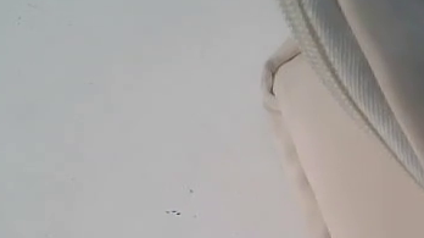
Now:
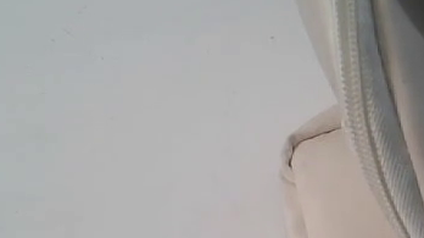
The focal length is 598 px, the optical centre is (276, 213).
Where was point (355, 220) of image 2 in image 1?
[346, 135]
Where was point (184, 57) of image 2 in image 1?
[150, 6]
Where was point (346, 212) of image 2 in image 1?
[336, 129]
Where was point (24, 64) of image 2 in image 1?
out of view
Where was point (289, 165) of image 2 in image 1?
[271, 93]
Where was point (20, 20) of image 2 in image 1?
out of view
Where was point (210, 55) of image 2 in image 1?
out of view
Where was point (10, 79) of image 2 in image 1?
out of view
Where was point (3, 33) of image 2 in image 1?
out of view
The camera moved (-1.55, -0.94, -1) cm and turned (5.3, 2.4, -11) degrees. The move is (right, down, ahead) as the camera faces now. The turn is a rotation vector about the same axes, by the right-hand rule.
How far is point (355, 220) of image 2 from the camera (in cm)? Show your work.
In image 1: (346, 135)
Lens distortion: small
With the camera's turn undone = (346, 135) rotated by (-5.3, -2.4, 11) degrees = (329, 203)
Disparity in x = 329 − 355 = -26 px
Pixels from centre = 329 − 276 = 53 px
Depth = (focal length × move right − pixels from centre × move ahead) ÷ disparity = (598 × (-1.55) − 53 × (-1)) ÷ (-26) = (-926.9 − (-53)) ÷ (-26) = -873.9 ÷ (-26) = 33.6 cm
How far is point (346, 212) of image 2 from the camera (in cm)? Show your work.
In image 1: (336, 129)
Lens distortion: small
With the camera's turn undone = (336, 129) rotated by (-5.3, -2.4, 11) degrees = (320, 195)
Disparity in x = 320 − 346 = -26 px
Pixels from centre = 320 − 276 = 44 px
Depth = (focal length × move right − pixels from centre × move ahead) ÷ disparity = (598 × (-1.55) − 44 × (-1)) ÷ (-26) = (-926.9 − (-44)) ÷ (-26) = -882.9 ÷ (-26) = 34.0 cm
